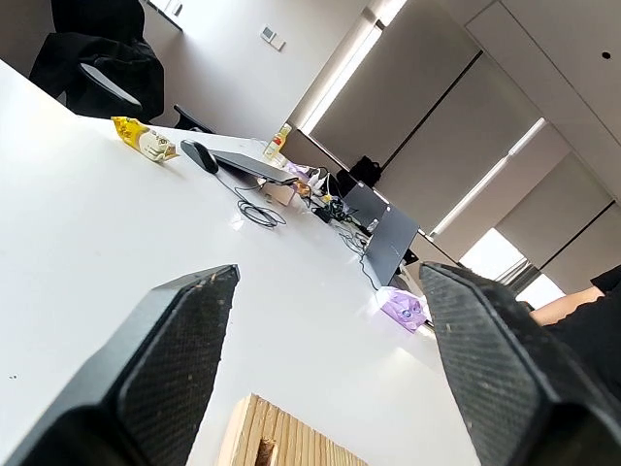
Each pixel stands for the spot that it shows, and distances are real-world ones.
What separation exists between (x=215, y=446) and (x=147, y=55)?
1.594m

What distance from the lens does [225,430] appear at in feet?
0.749

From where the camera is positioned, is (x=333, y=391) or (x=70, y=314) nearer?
(x=70, y=314)

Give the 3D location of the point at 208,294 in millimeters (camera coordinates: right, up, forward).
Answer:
(-30, -11, 78)

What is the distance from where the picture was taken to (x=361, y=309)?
0.672m

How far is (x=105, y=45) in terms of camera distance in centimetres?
112.1

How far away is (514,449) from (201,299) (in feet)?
0.242

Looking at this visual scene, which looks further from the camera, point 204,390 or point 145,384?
point 204,390

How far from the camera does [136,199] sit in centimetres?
40.0

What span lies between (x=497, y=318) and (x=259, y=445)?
7.36 inches

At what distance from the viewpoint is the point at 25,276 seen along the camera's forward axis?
0.714ft

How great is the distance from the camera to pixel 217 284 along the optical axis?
8.4cm

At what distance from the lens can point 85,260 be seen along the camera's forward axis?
0.266 m

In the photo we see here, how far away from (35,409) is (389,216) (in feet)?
3.437

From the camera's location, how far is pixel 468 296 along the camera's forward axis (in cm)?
7.1

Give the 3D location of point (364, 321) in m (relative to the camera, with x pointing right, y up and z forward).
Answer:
(0.091, -0.146, 0.619)

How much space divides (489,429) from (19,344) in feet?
0.834

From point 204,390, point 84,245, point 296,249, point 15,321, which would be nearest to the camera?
point 204,390

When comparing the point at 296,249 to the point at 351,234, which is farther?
the point at 351,234

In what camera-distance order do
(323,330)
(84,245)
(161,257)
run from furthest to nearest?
(323,330)
(161,257)
(84,245)

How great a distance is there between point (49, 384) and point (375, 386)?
37.8 cm

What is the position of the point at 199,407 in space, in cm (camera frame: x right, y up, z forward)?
(-3.0, -3.9, 7.4)

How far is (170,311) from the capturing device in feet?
0.207
